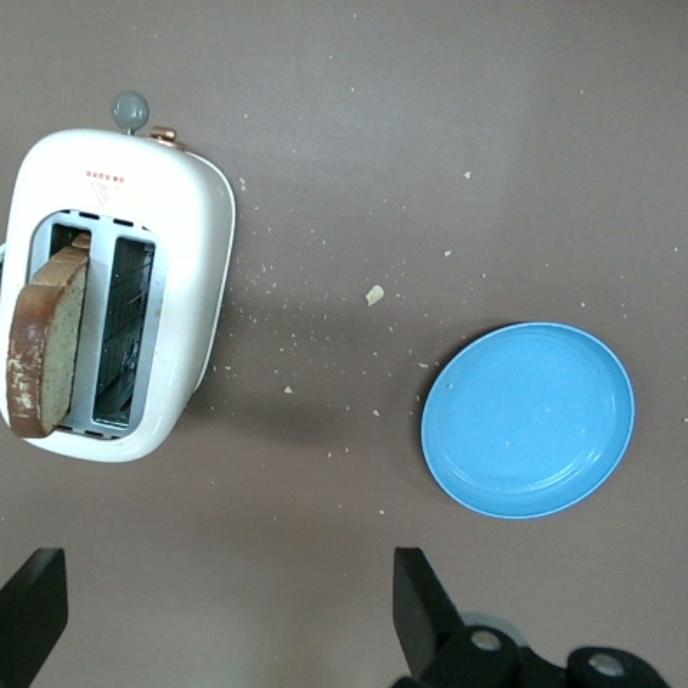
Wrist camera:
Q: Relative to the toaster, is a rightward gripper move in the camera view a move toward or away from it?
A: Away from.
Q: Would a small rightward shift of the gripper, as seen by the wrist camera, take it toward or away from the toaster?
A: Away from.
